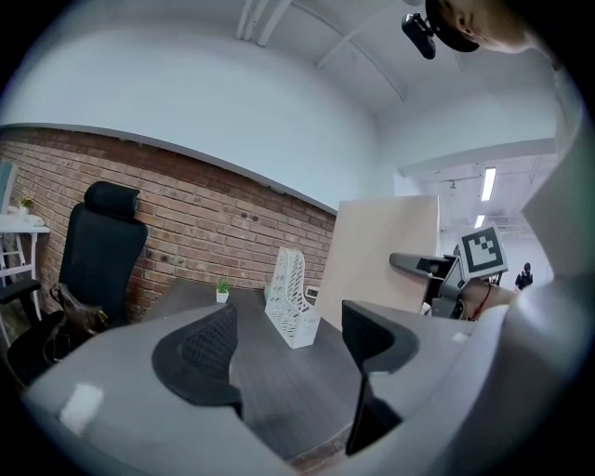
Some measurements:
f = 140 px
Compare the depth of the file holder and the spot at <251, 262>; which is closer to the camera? The file holder
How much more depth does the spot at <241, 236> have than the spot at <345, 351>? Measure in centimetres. Approximately 41.9 centimetres
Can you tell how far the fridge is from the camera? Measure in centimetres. Not visible
